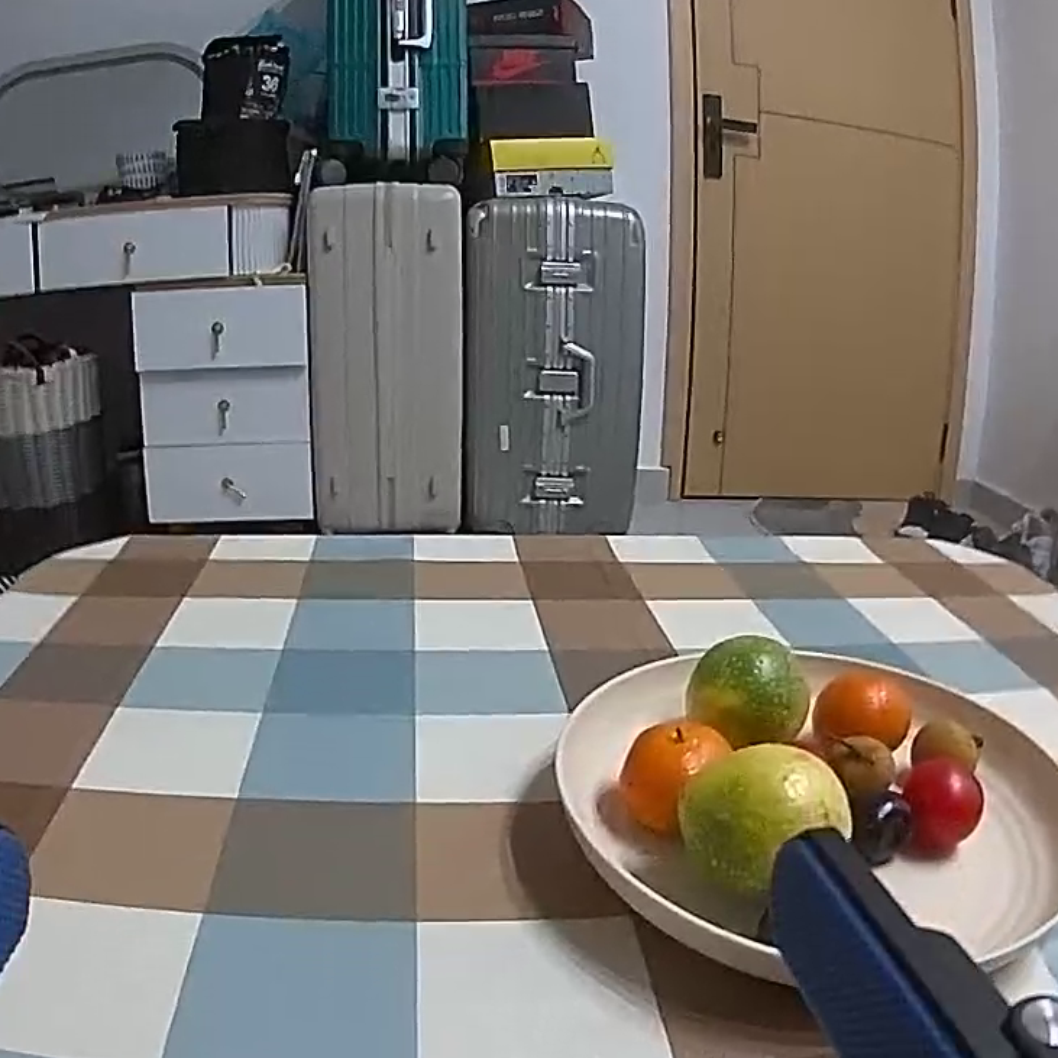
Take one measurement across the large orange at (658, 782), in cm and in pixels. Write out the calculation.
Physical span ~ 4.4 cm
Endpoints: (634, 819), (698, 722)
Span in pixels = sqrt((698 - 634)**2 + (819 - 722)**2) = 116 px
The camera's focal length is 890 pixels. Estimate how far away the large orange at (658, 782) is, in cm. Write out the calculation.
Distance from the camera = focal length * physical span / span in pixels = 890 * 4.4 / 116 = 33.8 cm
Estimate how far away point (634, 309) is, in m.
2.00
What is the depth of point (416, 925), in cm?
28.7
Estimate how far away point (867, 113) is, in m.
2.41
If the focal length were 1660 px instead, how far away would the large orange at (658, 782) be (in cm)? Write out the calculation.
Distance from the camera = focal length * physical span / span in pixels = 1660 * 4.4 / 116 = 63.0 cm
